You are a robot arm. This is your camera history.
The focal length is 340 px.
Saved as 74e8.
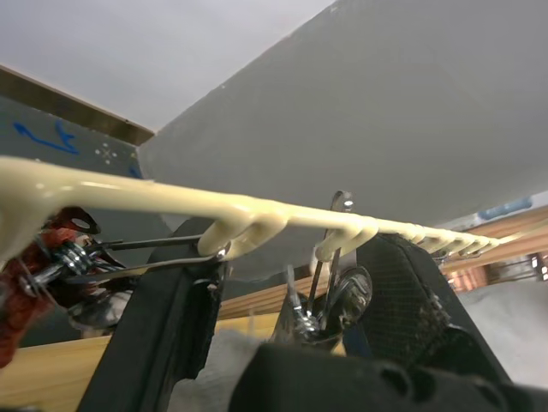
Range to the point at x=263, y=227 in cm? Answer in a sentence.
The image puts the point at x=263, y=227 at a depth of 6.7 cm.
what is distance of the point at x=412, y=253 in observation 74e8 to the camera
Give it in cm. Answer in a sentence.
The image puts the point at x=412, y=253 in observation 74e8 at a depth of 7.2 cm.
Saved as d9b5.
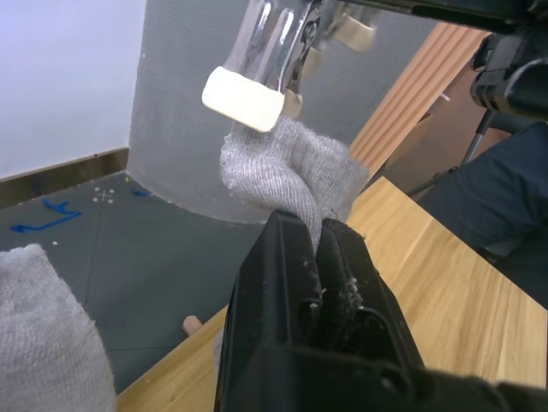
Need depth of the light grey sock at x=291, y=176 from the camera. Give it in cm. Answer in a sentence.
The light grey sock at x=291, y=176 lies at roughly 9.1 cm from the camera.
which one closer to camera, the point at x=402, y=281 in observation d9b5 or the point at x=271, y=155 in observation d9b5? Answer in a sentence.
Between the point at x=402, y=281 in observation d9b5 and the point at x=271, y=155 in observation d9b5, the one closer to the camera is the point at x=271, y=155 in observation d9b5.
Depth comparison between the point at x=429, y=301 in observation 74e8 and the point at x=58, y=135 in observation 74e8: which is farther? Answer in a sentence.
Of the point at x=429, y=301 in observation 74e8 and the point at x=58, y=135 in observation 74e8, the one farther from the camera is the point at x=58, y=135 in observation 74e8.
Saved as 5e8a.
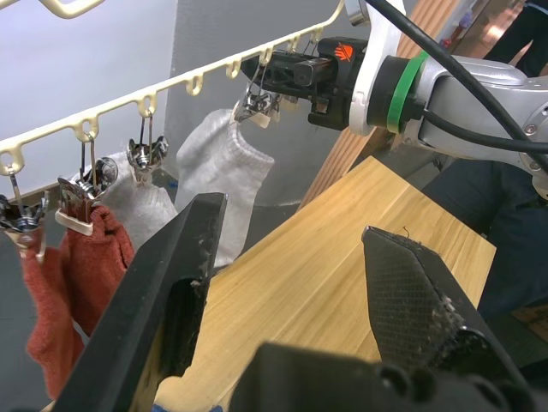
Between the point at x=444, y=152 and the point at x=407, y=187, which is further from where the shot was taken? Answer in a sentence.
Between the point at x=444, y=152 and the point at x=407, y=187, the one that lies farther from the camera is the point at x=407, y=187.
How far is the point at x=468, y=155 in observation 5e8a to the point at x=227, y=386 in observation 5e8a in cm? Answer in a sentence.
Measured in 3D, the distance from the point at x=468, y=155 in observation 5e8a to the point at x=227, y=386 in observation 5e8a is 26.8 cm.
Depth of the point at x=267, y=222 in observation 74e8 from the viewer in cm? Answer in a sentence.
Along the camera's viewing axis, the point at x=267, y=222 in observation 74e8 is 6.6 cm out.
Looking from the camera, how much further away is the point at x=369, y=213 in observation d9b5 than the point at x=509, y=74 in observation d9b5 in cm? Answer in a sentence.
From the camera, the point at x=369, y=213 in observation d9b5 is more distant than the point at x=509, y=74 in observation d9b5 by 26.4 cm.
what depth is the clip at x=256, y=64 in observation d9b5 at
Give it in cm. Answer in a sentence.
The image puts the clip at x=256, y=64 in observation d9b5 at a depth of 9.1 cm.
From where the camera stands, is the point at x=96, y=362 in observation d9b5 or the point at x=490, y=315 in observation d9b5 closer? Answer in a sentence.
Of the two, the point at x=96, y=362 in observation d9b5 and the point at x=490, y=315 in observation d9b5, the one nearest the camera is the point at x=96, y=362 in observation d9b5.
